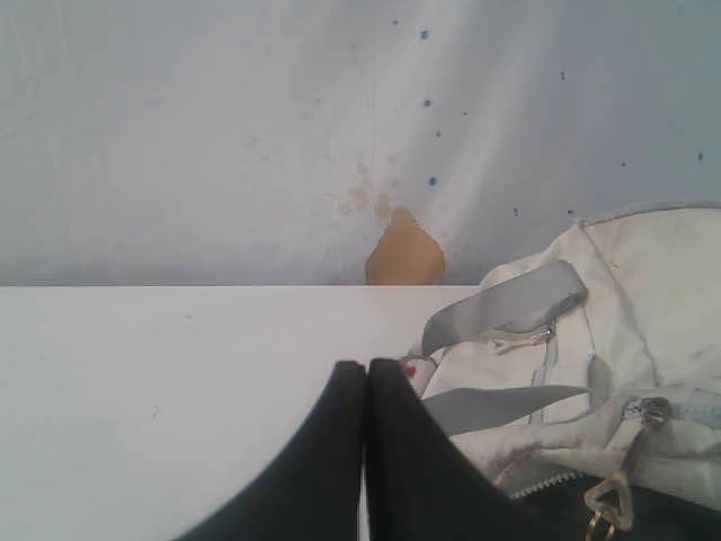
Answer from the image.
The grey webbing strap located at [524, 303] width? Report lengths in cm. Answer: 4.9 centimetres
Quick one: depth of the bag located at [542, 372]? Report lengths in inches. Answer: 17.5 inches
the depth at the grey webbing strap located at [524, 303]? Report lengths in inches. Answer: 22.2 inches
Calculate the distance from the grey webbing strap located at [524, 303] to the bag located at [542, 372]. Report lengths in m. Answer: 0.127 metres
